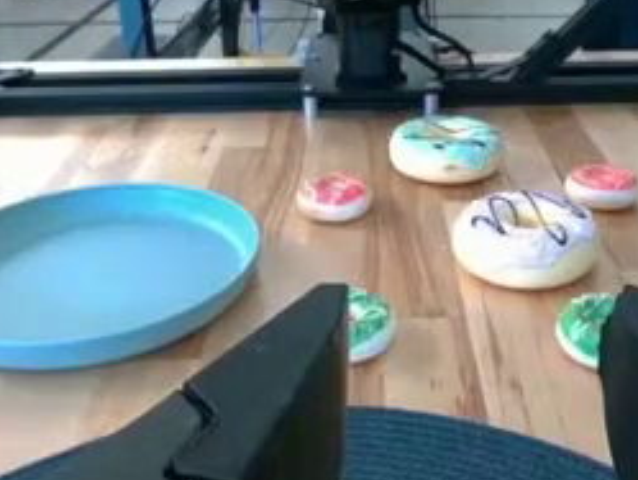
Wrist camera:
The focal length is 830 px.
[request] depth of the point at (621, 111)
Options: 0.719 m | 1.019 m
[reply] 0.719 m
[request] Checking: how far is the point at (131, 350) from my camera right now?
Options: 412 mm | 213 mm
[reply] 412 mm
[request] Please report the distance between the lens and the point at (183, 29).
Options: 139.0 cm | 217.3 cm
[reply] 217.3 cm
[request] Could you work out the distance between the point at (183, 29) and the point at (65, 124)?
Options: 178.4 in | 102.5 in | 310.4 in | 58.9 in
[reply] 58.9 in
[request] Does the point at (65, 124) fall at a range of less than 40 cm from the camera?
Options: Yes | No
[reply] No
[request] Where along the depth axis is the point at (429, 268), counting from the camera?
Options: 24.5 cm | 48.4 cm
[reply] 48.4 cm
